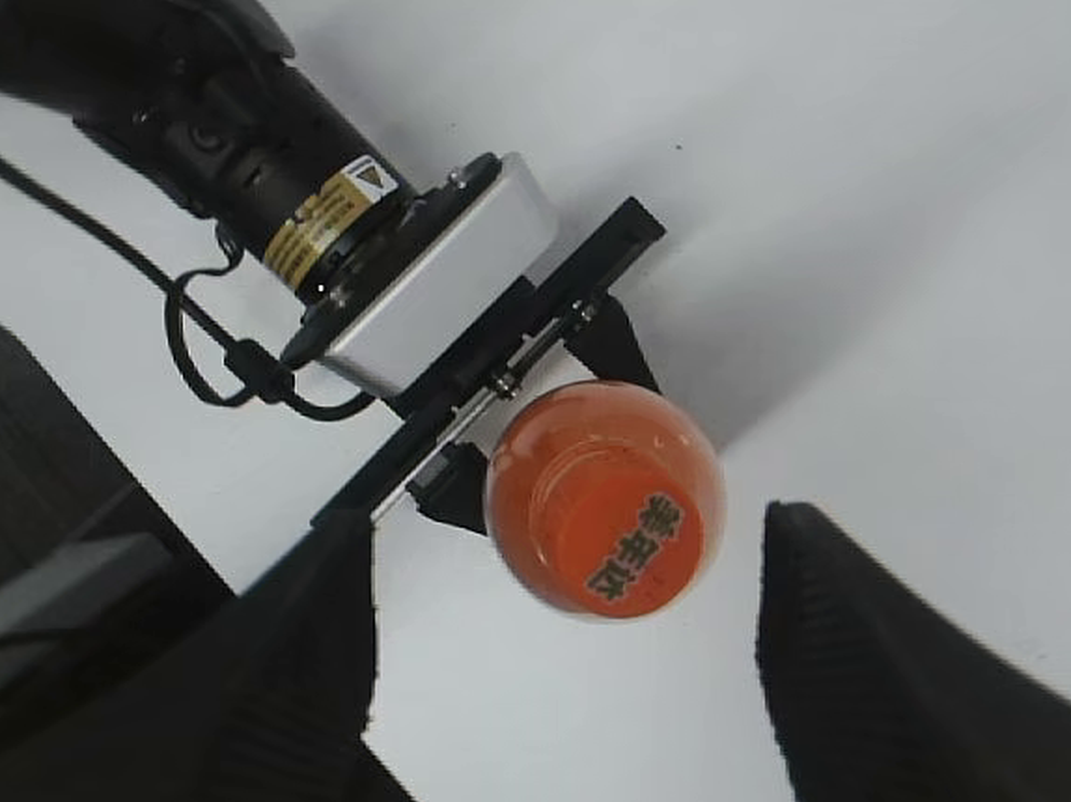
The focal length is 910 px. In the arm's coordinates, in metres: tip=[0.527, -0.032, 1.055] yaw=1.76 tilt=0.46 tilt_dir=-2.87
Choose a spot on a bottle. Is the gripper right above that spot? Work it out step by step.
Bottle: pixel (605, 480)
Going straight down, the gripper lands at: (579, 531)
Offset right in the picture ≈ 0.005 m
Offset up in the picture ≈ 0.009 m
Picture right, in the arm's axes = (cos(yaw), sin(yaw)) = (cos(1.76), sin(1.76)) = (-0.188, 0.982)
Picture up, in the arm's axes = (-sin(yaw), cos(yaw)) = (-0.982, -0.188)
Move = offset right · picture right + offset up · picture up = 0.005 · (-0.188, 0.982) + 0.009 · (-0.982, -0.188) = (-0.010, 0.003) m
New position = tip + move = (0.527, -0.032) + (-0.010, 0.003) = (0.517, -0.029) m
Length of the move = √((-0.010)² + 0.003²) = 0.010 m
Lined up (within 0.02 m)? 0.010 < 0.02, so yes
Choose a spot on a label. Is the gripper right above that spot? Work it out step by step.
Label: pixel (361, 185)
Going straight down, the gripper lands at: (579, 531)
Offset right in the picture ≈ -0.072 m
Offset up in the picture ≈ 0.096 m
Picture right, in the arm's axes = (cos(yaw), sin(yaw)) = (cos(1.76), sin(1.76)) = (-0.188, 0.982)
Picture up, in the arm's axes = (-sin(yaw), cos(yaw)) = (-0.982, -0.188)
Move = offset right · picture right + offset up · picture up = -0.072 · (-0.188, 0.982) + 0.096 · (-0.982, -0.188) = (-0.081, -0.089) m
New position = tip + move = (0.527, -0.032) + (-0.081, -0.089) = (0.446, -0.121) m
Length of the move = √((-0.081)² + (-0.089)²) = 0.120 m
Lined up (within 0.02 m)? 0.120 ≥ 0.02, so no
